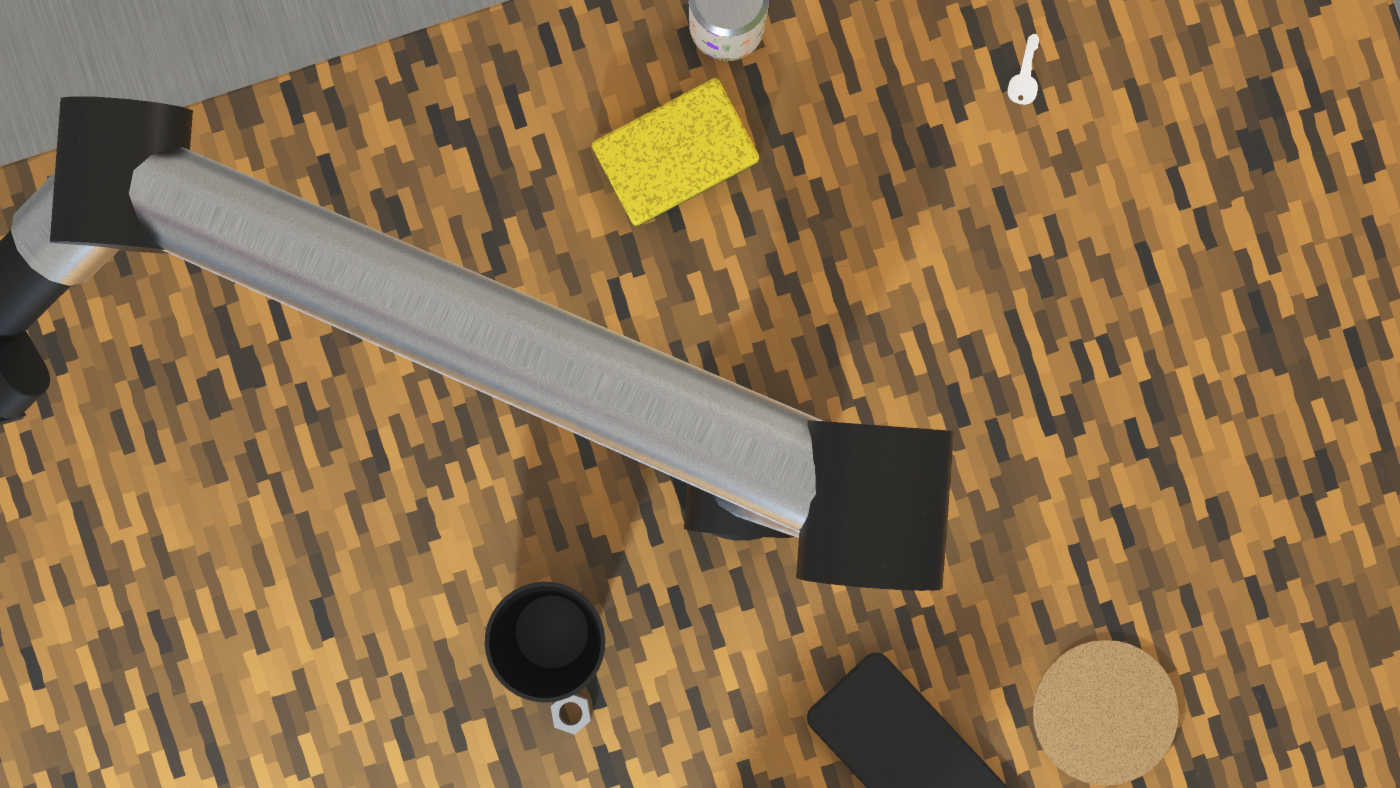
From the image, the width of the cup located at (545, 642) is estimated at 0.08 meters.
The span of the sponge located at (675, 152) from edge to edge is 0.07 meters.
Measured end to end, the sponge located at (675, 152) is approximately 0.10 meters.
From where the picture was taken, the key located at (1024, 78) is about 1.88 meters away.
